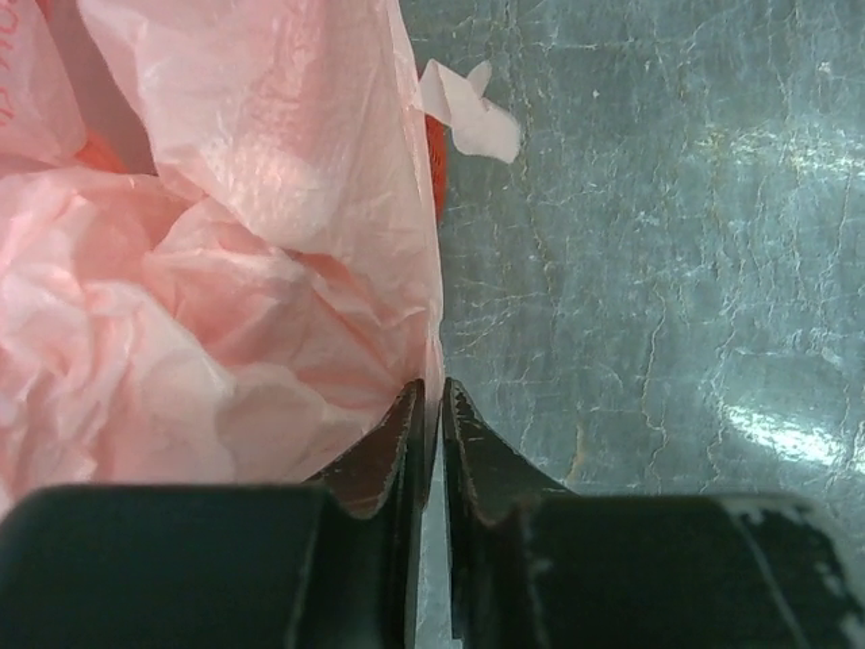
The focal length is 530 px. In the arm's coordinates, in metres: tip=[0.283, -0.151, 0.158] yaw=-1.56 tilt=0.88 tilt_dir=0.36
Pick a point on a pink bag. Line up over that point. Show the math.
Pink bag: pixel (214, 318)
Where the gripper would land: (539, 343)
Gap right in the image ≈ -0.077 m
Gap up in the image ≈ 0.020 m
Image right, in the arm's axes = (cos(yaw), sin(yaw)) = (cos(-1.56), sin(-1.56)) = (0.011, -1.000)
Image up, in the arm's axes = (-sin(yaw), cos(yaw)) = (1.000, 0.011)
Move = gap right · image right + gap up · image up = -0.077 · (0.011, -1.000) + 0.020 · (1.000, 0.011) = (0.019, 0.077) m
Target = tip + move = (0.283, -0.151) + (0.019, 0.077) = (0.302, -0.074) m
Length of the move = √(0.019² + 0.077²) = 0.079 m
Lined up before the move (within 0.02 m)? 0.079 ≥ 0.02, so no
